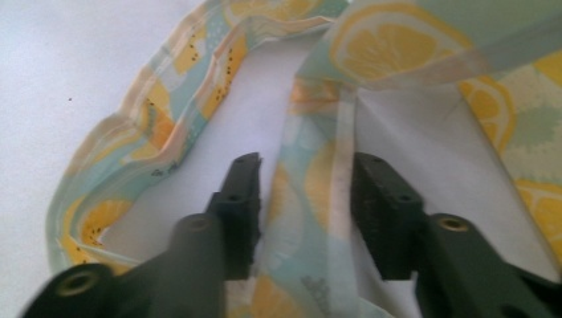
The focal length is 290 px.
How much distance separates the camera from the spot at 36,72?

15.7 centimetres

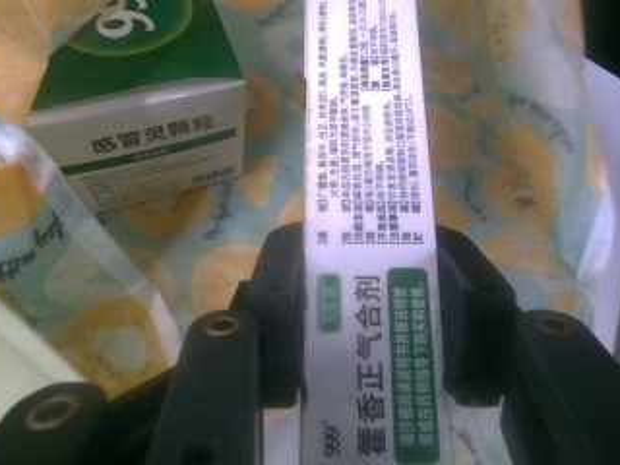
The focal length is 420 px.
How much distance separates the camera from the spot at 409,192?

8.4 centimetres

